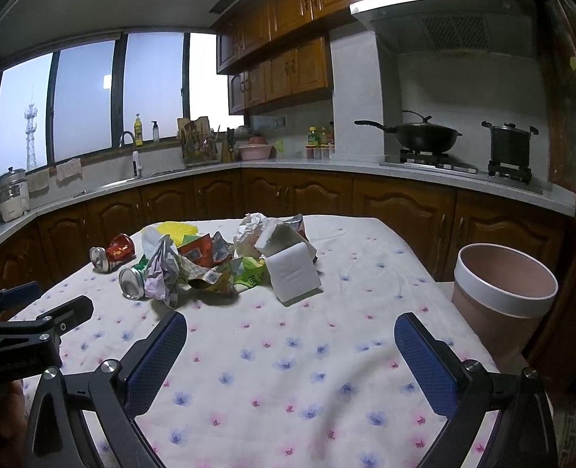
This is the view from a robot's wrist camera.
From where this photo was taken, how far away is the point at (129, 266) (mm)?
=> 410 mm.
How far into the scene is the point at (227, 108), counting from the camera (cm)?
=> 214.0 cm.
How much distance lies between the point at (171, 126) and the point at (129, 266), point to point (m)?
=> 1.901 m.
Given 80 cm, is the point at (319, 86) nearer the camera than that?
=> No.
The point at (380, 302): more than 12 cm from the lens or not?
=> Yes.
